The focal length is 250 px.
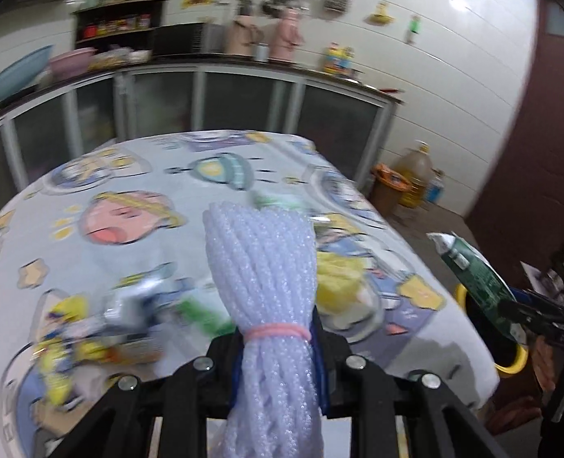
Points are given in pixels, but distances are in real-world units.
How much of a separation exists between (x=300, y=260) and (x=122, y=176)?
1.587ft

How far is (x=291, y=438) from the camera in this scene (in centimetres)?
5.7

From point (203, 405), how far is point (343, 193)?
0.520 meters

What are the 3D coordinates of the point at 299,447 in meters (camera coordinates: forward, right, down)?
(0.054, 0.006, 0.066)

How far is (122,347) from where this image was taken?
173mm

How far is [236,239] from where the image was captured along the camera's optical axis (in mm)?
111

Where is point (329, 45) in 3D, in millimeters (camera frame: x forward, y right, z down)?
(1411, 338, -1308)

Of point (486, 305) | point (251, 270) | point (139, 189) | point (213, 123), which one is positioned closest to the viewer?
point (251, 270)

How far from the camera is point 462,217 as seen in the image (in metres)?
1.938

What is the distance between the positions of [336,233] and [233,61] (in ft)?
4.018

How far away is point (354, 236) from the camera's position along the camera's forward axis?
425mm

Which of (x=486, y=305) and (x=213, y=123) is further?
(x=213, y=123)

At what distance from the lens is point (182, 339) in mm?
229

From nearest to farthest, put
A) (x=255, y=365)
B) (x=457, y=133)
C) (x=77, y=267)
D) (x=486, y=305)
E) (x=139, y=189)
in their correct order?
1. (x=255, y=365)
2. (x=486, y=305)
3. (x=77, y=267)
4. (x=139, y=189)
5. (x=457, y=133)

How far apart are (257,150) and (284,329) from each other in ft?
1.912

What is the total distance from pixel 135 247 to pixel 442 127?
2.089m

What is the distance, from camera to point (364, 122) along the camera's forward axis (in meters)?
1.234

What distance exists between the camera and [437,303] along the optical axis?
1.095 ft

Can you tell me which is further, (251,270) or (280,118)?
(280,118)

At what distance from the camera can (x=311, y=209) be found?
0.460 m

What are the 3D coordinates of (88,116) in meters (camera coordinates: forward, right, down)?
(1.174, -1.262, -0.794)

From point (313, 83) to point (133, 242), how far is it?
3.949 ft

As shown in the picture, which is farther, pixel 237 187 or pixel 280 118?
pixel 280 118
